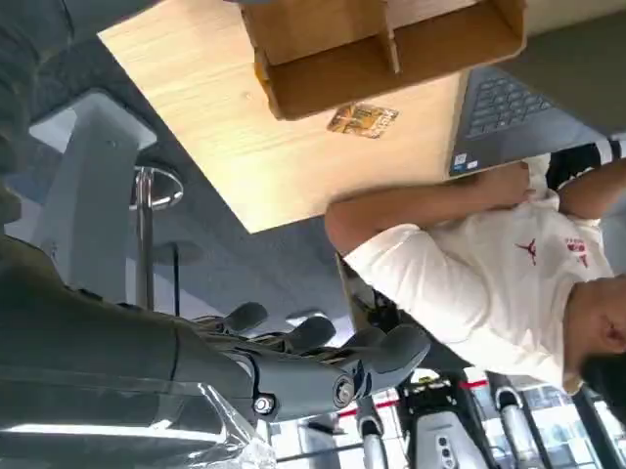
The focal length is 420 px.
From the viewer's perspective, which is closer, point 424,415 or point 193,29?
point 193,29

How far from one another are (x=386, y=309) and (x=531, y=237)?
4.839 feet

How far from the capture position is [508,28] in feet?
1.10

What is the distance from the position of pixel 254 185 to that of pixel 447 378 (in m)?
1.62

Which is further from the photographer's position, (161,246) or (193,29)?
(161,246)

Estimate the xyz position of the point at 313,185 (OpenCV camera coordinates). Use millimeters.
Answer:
(0, -78, 675)

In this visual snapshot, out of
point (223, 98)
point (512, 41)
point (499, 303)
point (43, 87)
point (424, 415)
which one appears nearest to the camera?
point (512, 41)

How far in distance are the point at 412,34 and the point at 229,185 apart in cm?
35.4

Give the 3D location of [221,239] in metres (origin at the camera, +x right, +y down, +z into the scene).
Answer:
(-0.486, 0.029, 2.230)

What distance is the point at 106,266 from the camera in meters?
1.18

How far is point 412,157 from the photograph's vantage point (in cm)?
66.1

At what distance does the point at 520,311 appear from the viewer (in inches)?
26.70

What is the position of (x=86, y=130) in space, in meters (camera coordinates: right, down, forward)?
(-0.691, -0.317, 1.266)

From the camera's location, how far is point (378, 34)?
0.35 m

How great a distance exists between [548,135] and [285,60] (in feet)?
1.57

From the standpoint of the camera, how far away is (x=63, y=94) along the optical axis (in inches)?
49.37

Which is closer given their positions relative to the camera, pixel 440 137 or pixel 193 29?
pixel 193 29

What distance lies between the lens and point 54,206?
1.18 meters

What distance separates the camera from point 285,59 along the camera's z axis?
0.36m

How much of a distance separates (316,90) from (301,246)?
7.059 ft

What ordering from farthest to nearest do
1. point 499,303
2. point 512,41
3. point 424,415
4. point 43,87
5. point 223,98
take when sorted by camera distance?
1. point 424,415
2. point 43,87
3. point 499,303
4. point 223,98
5. point 512,41

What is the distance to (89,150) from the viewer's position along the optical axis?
1240mm

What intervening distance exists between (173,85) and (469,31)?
0.972 ft
